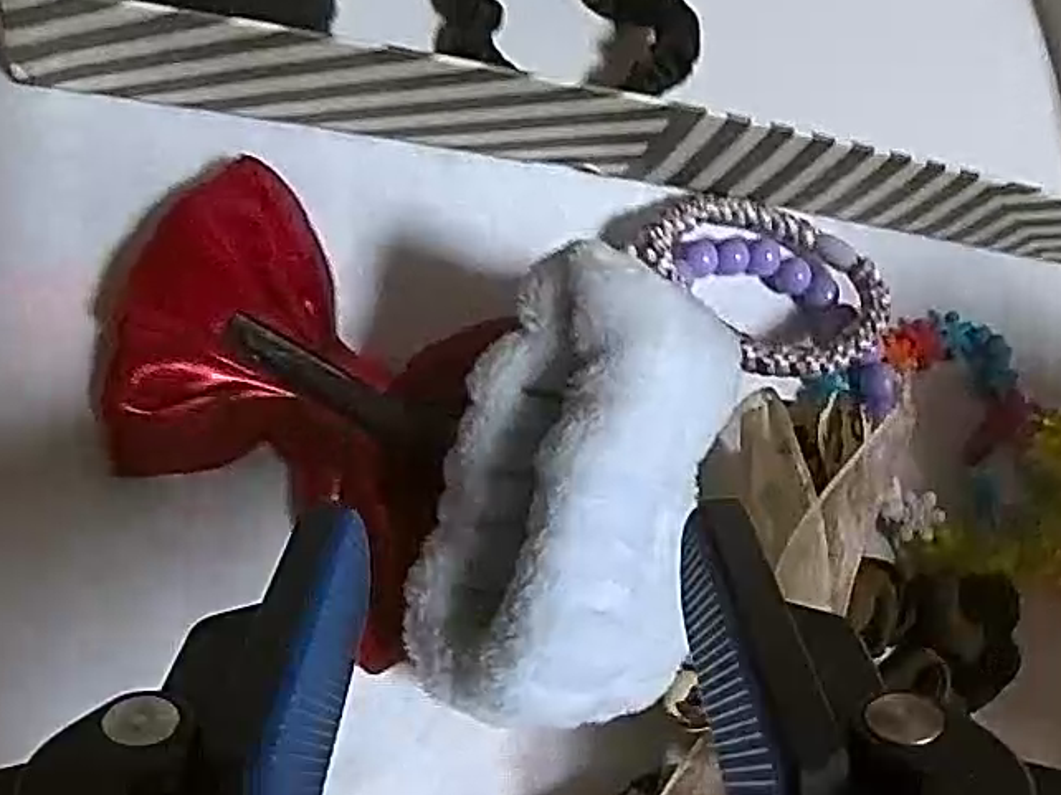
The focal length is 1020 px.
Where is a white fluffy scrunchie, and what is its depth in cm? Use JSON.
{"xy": [541, 585], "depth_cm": 15.3}
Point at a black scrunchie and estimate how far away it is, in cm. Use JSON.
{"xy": [466, 10], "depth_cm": 24.5}
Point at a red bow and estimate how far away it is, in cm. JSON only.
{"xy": [228, 250], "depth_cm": 19.5}
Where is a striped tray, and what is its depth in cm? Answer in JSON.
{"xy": [375, 101], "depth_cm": 21.6}
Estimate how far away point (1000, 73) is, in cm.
31.1
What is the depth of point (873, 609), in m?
0.199
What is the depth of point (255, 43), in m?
0.196
